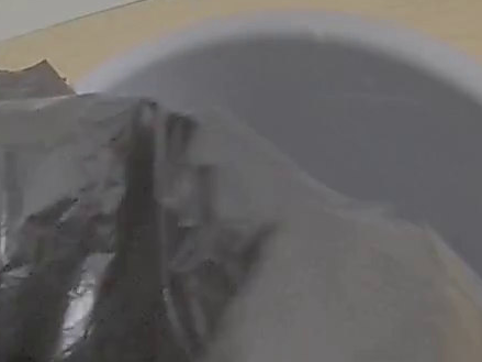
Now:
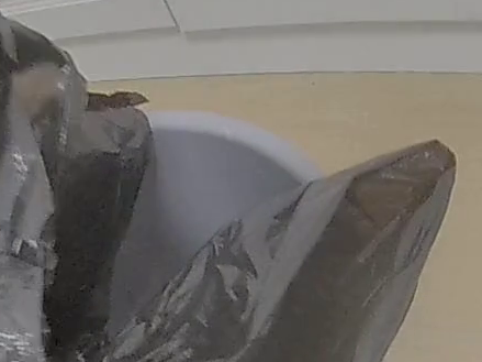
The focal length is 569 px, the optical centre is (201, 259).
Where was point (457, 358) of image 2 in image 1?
out of view
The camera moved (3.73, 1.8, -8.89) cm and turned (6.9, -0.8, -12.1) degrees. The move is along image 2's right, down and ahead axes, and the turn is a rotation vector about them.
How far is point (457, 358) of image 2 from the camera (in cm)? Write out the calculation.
Same point in image 1: out of view, so can't triangulate
Depth: about 40.6 cm
